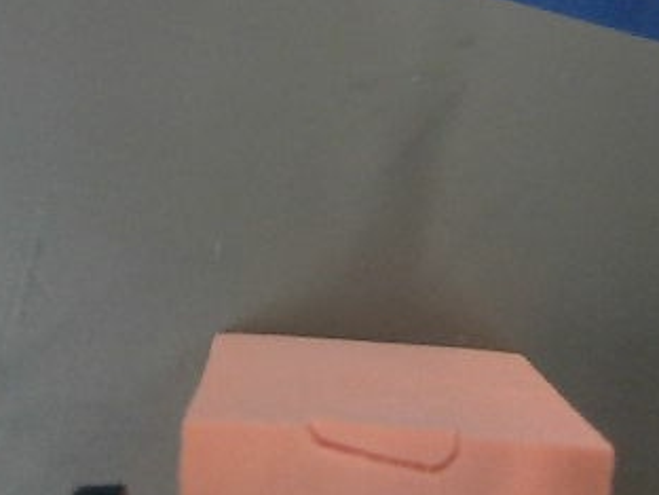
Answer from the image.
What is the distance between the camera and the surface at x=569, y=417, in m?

Maybe 0.157 m.

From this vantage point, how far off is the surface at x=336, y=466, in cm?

I'd estimate 14.2 cm.

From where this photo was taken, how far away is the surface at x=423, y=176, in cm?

The depth is 19.6 cm.

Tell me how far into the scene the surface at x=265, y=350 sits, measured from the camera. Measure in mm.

I'd say 185 mm.

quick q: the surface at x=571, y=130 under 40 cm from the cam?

yes

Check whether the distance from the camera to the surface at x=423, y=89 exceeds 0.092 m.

yes

